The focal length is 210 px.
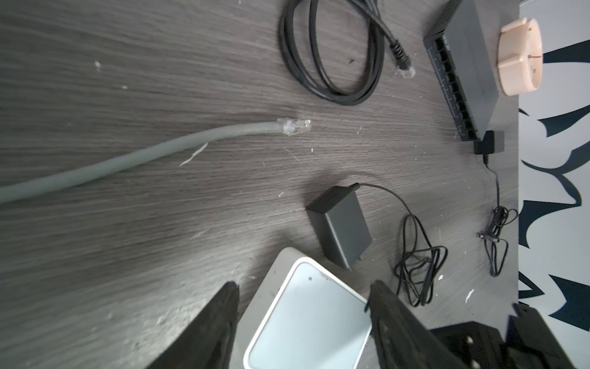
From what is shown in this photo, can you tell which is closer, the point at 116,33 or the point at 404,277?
the point at 116,33

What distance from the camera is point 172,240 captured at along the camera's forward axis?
11.7 centimetres

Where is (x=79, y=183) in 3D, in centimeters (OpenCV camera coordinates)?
(-10.4, 0.3, 9.6)

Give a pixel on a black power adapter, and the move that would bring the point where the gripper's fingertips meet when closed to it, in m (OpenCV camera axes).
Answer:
(340, 226), offset (0.029, -0.016, 0.058)

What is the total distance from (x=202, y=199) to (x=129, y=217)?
3.5 centimetres

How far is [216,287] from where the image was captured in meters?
0.131

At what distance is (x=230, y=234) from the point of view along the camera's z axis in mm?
135

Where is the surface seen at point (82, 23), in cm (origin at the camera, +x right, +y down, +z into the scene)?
(-10.3, -6.7, 9.7)

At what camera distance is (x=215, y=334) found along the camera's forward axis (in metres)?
0.073

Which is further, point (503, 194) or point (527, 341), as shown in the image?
point (503, 194)

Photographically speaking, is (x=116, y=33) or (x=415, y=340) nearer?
(x=415, y=340)

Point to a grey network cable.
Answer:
[128,156]

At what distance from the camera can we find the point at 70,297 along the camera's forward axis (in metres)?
0.096

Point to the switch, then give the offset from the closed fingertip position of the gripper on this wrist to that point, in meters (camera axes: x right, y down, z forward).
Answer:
(466, 66), offset (0.212, -0.182, 0.171)

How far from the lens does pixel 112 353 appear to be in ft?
0.343

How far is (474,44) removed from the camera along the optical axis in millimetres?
277

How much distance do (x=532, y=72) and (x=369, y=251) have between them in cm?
52.1

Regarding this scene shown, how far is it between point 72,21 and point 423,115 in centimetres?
30.6

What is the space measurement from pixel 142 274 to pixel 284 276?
0.079 metres

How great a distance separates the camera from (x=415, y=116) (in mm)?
249
